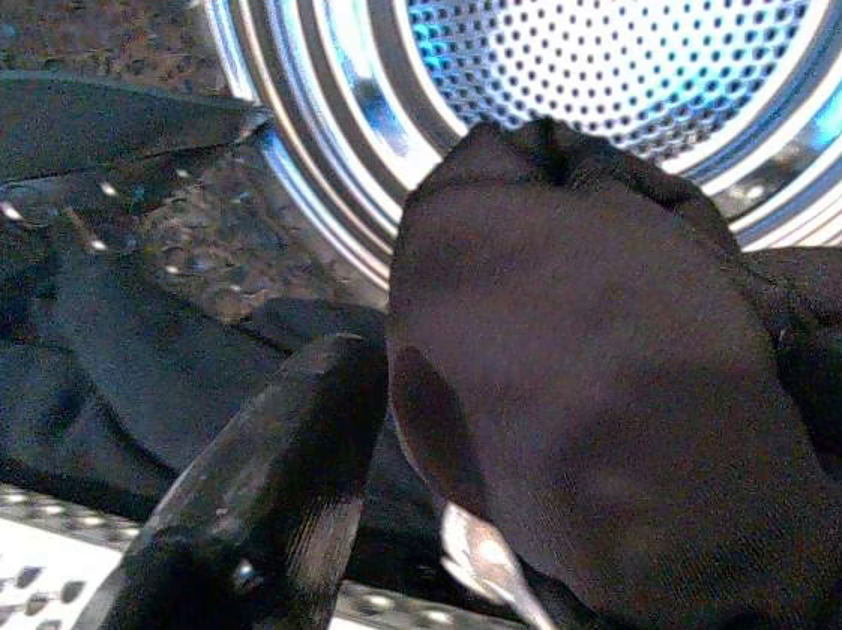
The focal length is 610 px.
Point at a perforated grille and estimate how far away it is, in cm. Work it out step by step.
Location: (649, 75)
Endpoints: (433, 79), (766, 79)
Apparent span = 766 - 433 = 333 px
True span ≈ 27.6 cm
Depth = focal length * true span / apparent span = 610 * 27.6 / 333 = 50.6 cm
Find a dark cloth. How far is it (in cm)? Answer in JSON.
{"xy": [602, 389], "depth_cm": 8.4}
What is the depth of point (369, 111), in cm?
53.2
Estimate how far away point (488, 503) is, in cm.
9.9
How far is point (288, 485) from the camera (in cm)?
6.3
